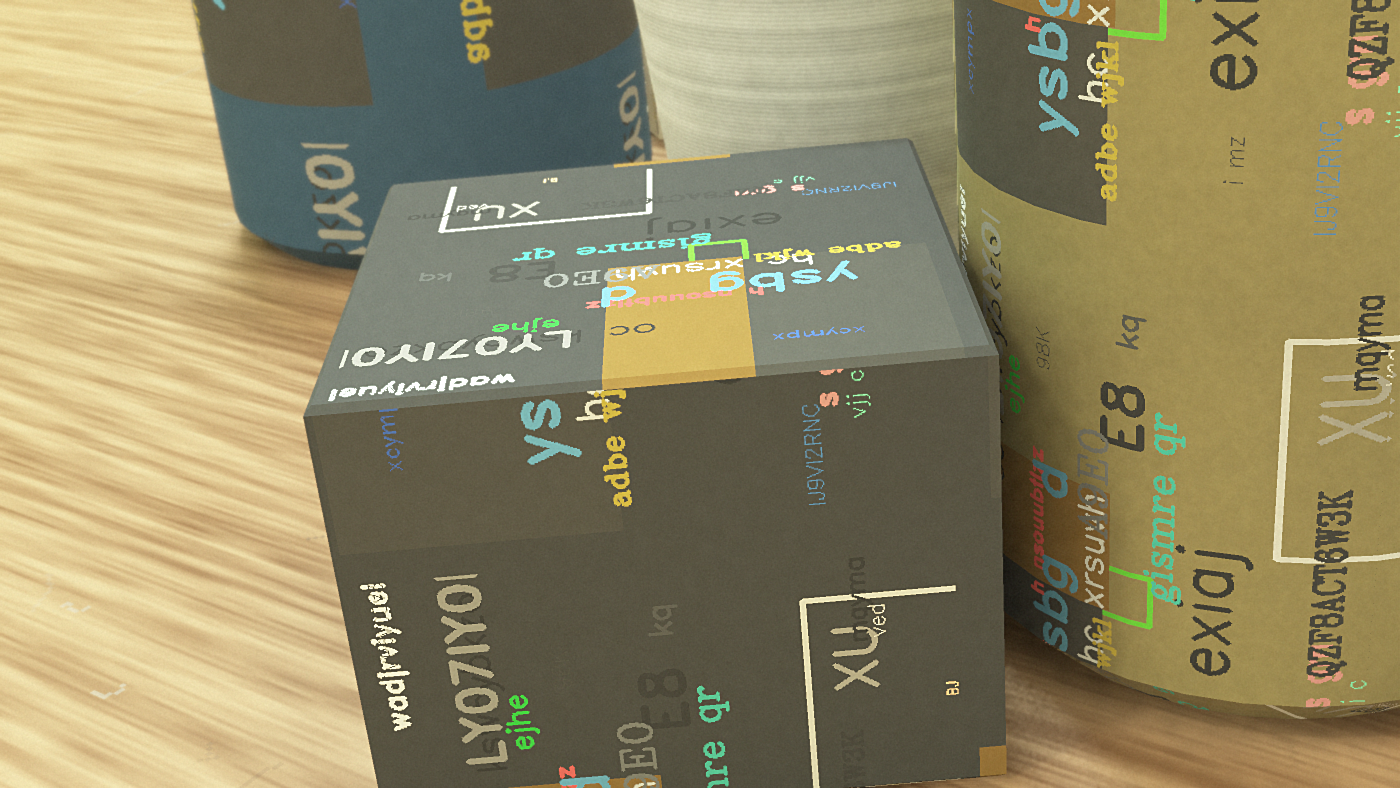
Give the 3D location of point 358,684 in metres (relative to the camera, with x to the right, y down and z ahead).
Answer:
(-0.036, 0.031, 0.195)

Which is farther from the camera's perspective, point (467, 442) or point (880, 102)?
point (880, 102)

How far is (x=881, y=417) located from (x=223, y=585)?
0.371ft

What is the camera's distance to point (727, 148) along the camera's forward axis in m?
0.267

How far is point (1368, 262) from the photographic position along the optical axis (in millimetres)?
177

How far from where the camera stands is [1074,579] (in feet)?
0.681

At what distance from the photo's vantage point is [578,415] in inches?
7.17

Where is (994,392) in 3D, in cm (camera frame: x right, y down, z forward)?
(2.9, 0.0, 18.2)

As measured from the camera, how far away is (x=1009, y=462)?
0.693 ft

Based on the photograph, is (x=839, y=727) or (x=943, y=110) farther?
(x=943, y=110)

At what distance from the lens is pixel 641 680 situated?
0.196 meters

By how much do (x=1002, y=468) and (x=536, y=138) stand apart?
158 millimetres

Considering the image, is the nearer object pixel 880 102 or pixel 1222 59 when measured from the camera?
pixel 1222 59

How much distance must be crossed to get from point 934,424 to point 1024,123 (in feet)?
0.109

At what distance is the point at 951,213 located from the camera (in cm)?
27.1

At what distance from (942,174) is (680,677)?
10.1 centimetres

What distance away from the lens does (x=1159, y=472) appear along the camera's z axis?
19.4 cm

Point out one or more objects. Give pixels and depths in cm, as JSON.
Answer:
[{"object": "box", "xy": [669, 479], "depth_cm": 18.6}]
